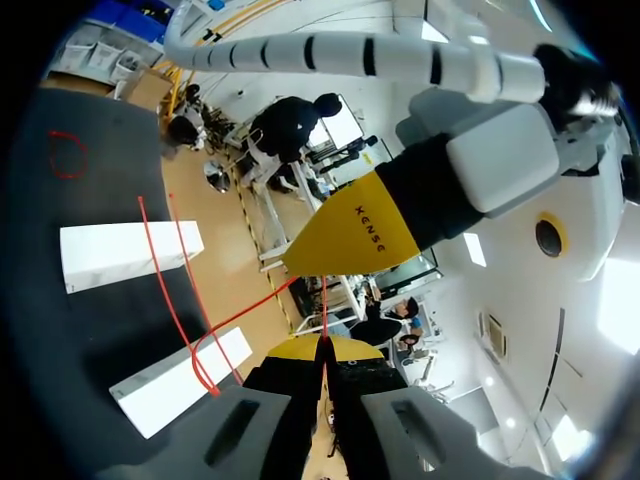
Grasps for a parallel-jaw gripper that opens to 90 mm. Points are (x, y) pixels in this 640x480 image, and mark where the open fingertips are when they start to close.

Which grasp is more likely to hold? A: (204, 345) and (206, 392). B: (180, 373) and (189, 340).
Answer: B

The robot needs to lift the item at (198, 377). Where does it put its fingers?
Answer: [[193, 342], [193, 391]]

